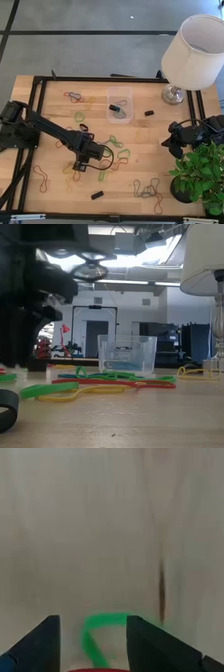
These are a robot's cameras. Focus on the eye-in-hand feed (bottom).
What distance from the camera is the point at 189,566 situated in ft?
0.403

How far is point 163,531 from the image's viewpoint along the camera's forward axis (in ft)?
0.390

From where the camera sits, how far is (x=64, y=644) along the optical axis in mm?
122

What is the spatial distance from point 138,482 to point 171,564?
34 millimetres

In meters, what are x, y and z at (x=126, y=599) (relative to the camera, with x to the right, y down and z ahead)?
(0.005, 0.016, 0.122)

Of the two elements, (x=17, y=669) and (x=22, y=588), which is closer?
(x=17, y=669)

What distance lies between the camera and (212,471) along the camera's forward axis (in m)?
0.117

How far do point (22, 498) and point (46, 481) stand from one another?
1.1 cm

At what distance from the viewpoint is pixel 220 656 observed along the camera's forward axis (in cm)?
13.2

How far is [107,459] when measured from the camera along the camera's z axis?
11.1cm

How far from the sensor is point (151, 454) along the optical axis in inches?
4.46

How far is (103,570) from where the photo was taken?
119mm

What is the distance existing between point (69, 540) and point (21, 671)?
6.3 cm

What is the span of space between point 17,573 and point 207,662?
0.246ft

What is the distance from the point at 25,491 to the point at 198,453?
0.064m

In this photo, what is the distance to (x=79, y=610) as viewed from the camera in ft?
0.394

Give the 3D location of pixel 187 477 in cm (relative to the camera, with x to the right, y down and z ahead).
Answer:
(2.6, -3.0, 11.6)

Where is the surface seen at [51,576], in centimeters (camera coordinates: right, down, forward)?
(-2.4, 0.7, 11.6)

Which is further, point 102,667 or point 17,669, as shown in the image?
point 102,667

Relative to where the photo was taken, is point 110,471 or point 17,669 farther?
point 110,471
